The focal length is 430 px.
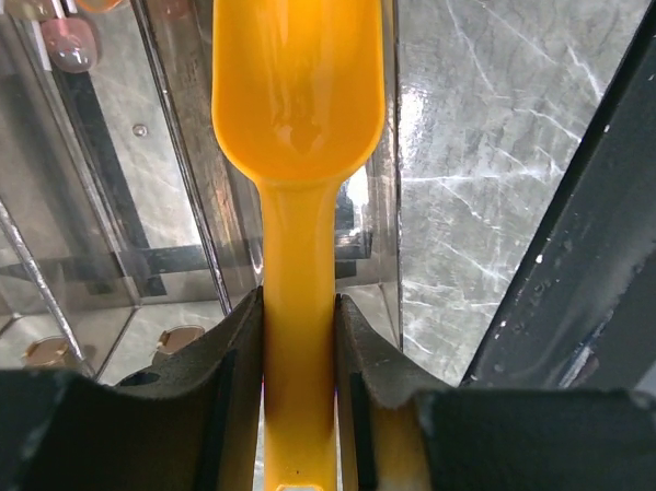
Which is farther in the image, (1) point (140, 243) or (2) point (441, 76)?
(1) point (140, 243)

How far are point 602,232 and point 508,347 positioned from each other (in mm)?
97

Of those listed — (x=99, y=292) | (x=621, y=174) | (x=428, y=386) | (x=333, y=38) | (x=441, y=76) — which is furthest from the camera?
(x=99, y=292)

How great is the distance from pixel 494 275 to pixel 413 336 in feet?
0.22

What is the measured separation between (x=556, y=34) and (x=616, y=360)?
0.22 m

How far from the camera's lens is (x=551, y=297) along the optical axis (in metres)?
0.27

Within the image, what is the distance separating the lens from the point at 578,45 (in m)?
0.20

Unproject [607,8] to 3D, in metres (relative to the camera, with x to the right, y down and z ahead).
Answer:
(0.122, -0.104, 0.188)

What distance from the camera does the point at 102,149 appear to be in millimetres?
216

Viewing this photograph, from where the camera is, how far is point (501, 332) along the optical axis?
11.27 inches

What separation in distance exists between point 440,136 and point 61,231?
21.4 cm

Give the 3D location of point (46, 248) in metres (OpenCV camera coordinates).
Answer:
(-0.164, 0.002, 0.245)

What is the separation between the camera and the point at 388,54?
19.6 centimetres

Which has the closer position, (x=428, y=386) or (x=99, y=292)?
(x=428, y=386)

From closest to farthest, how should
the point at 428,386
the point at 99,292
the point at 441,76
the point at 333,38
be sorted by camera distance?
the point at 428,386
the point at 333,38
the point at 441,76
the point at 99,292

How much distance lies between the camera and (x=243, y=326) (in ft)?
0.35

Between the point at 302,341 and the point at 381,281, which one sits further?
the point at 381,281

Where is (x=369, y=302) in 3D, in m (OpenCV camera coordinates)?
(0.026, 0.036, 0.272)

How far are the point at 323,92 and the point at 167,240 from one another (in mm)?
158

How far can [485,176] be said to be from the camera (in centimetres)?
22.8

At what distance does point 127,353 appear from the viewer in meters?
0.29

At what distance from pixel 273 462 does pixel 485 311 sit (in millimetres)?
195

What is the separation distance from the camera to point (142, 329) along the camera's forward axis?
0.919 feet
